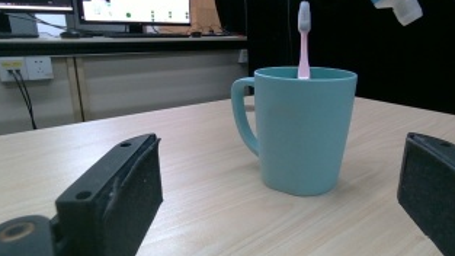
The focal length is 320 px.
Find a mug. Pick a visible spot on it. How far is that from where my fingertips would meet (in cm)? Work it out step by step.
Where the fingertips would meet: pixel (275, 152), depth ≈ 11.4 cm
Mug: pixel (301, 128), depth ≈ 24.6 cm
Forward = object depth − fingertip depth = 24.6 − 11.4 = 13.2 cm
Right of the fingertips ≈ 3.2 cm
Down from the fingertips ≈ -0.9 cm
Straight-line distance = √(forward² + right² + down²) = √(13.2² + 3.2² + (-0.9)²) = 13.6 cm
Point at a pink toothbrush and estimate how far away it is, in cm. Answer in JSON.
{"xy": [304, 38], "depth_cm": 31.5}
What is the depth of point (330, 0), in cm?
152.5
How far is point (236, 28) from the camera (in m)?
2.090
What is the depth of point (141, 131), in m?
0.437
